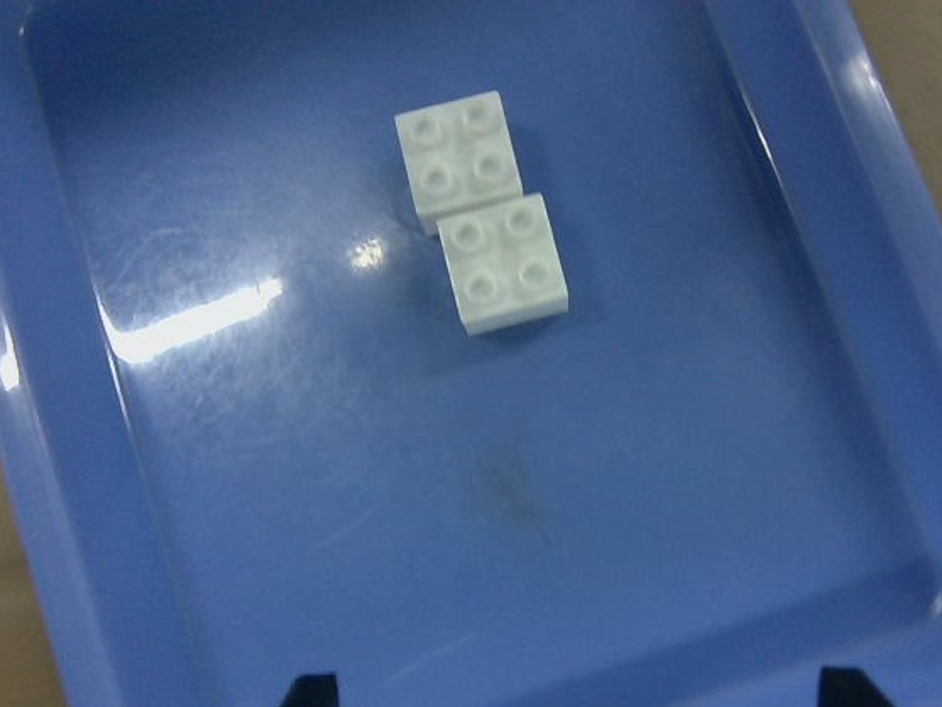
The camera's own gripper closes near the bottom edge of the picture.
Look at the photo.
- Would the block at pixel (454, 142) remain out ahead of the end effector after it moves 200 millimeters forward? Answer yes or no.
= No.
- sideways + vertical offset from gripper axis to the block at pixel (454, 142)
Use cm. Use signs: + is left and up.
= +3.1, +13.0
